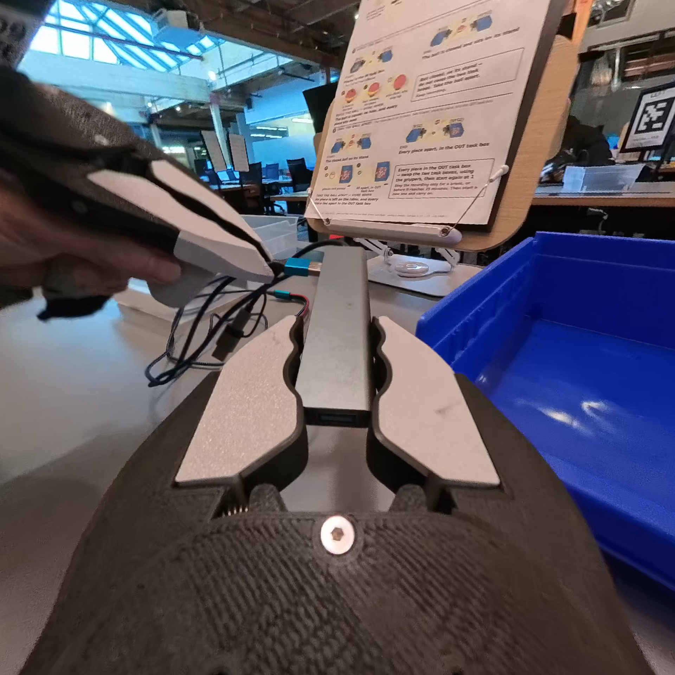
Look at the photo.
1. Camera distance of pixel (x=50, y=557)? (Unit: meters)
0.158 meters.
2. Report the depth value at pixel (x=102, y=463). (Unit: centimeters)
20.9 centimeters.
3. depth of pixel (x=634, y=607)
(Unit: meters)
0.127 meters.
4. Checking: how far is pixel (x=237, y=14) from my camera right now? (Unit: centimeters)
474.4 centimeters.
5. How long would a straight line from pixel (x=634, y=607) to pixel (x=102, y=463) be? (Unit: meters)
0.319 meters.
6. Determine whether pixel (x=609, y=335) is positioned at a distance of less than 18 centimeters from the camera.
No.
